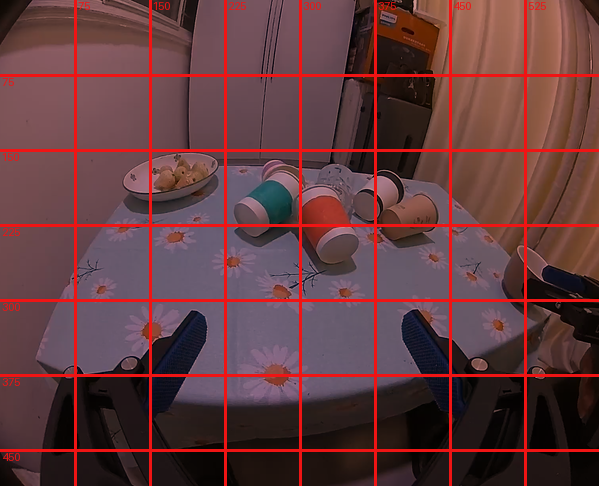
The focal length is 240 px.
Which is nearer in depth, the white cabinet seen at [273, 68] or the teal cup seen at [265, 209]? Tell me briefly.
Looks like the teal cup.

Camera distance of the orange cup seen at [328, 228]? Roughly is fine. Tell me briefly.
29 centimeters, roughly.

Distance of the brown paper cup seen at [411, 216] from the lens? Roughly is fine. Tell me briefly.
Around 35 centimeters.

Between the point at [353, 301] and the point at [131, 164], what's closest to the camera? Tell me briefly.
The point at [353, 301], it seems.

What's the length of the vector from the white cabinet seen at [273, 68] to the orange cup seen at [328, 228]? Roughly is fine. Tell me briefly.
It's about 144 centimeters.

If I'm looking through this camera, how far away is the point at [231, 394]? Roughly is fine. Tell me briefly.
I'd say 17 centimeters.

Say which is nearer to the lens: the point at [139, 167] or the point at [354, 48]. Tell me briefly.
It's the point at [139, 167].

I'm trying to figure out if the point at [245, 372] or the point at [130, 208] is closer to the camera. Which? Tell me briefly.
The point at [245, 372] is the nearer one.

